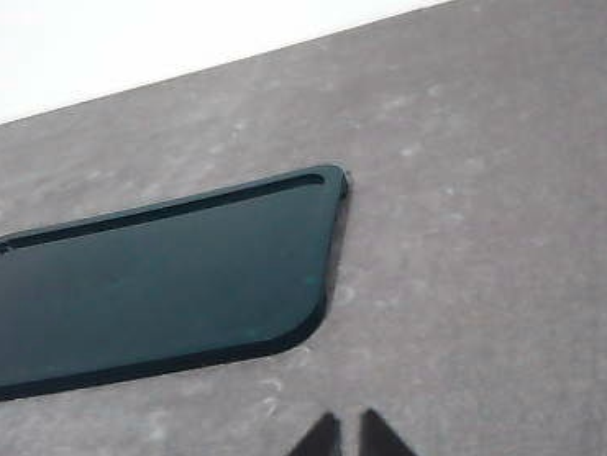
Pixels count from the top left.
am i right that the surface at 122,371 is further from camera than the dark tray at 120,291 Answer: No
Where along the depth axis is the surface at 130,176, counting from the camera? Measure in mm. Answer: About 568 mm
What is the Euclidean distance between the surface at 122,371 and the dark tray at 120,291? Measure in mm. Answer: About 77 mm
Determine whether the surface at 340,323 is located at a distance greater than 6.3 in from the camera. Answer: Yes
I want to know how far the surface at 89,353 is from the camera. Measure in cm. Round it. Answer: About 37 cm
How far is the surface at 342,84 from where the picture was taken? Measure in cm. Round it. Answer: About 58 cm
